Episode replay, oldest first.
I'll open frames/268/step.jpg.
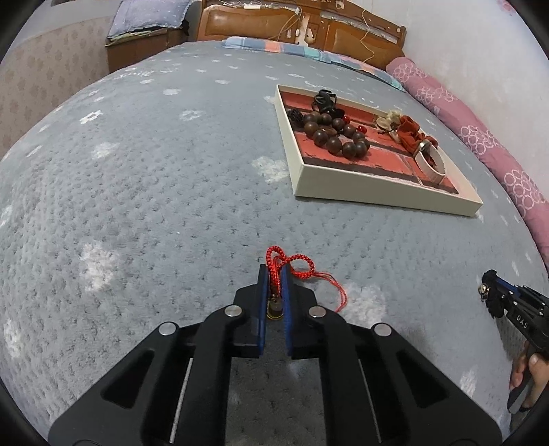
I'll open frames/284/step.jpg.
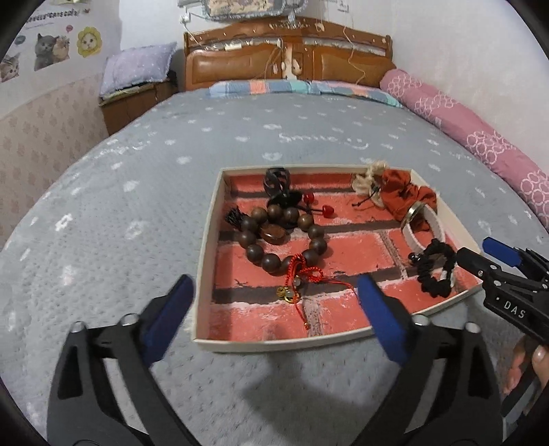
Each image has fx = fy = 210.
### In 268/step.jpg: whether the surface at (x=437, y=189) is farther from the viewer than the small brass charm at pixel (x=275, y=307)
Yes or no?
Yes

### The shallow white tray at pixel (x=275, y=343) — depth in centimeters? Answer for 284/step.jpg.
Roughly 12.6cm.

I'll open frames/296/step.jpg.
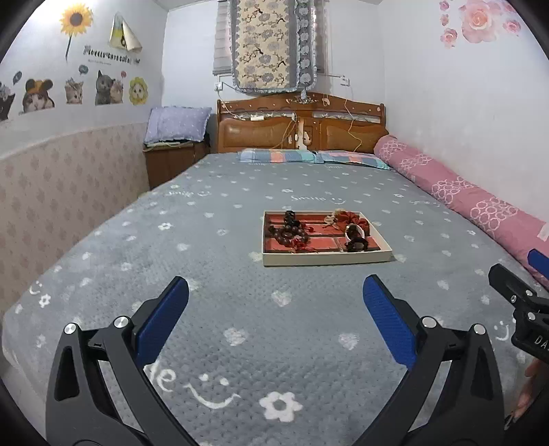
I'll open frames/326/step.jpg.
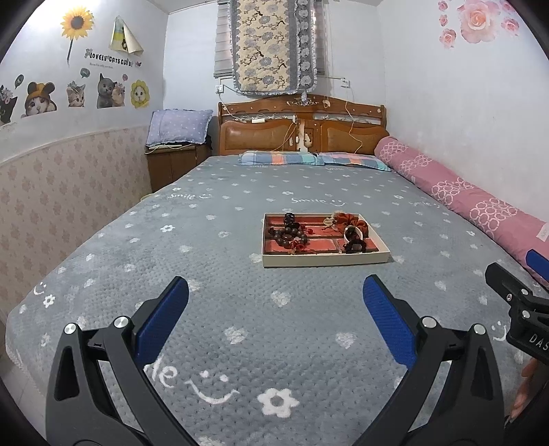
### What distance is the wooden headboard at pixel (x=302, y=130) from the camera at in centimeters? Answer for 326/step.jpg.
It's 197.3cm away.

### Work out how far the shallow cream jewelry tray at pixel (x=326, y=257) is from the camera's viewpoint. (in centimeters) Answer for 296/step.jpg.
Roughly 47.9cm.

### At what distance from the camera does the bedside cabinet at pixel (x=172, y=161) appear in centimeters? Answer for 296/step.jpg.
185.1cm from the camera.

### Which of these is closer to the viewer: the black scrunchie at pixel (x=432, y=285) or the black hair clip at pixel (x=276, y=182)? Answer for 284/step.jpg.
Closer: the black scrunchie

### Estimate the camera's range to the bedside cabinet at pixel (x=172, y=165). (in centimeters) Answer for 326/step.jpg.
Roughly 188.1cm.

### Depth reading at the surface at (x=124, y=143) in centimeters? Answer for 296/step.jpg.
Maybe 148.0cm.

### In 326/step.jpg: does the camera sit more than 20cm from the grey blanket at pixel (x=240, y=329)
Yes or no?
Yes

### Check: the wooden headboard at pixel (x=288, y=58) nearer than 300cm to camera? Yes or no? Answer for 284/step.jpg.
Yes

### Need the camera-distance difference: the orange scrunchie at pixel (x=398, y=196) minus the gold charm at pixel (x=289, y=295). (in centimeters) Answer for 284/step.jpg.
8.1cm farther.

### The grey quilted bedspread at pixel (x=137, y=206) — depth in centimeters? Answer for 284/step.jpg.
Close to 29.0cm.

